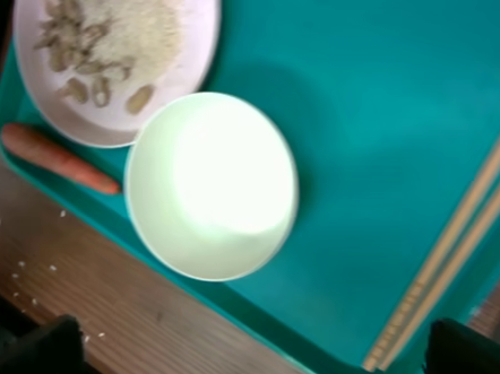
Moving sideways at a steady speed, the teal tray near <388, 80> would exit the picture slowest by heading which way, left or right?
left
If you stood where the camera is, facing the same way, which way, left or right, would you turn your head to look straight at the white plate near <104, 128>?
left
If you had to point to where the teal tray near <388, 80> isn't, would you point right or left of centre?
left
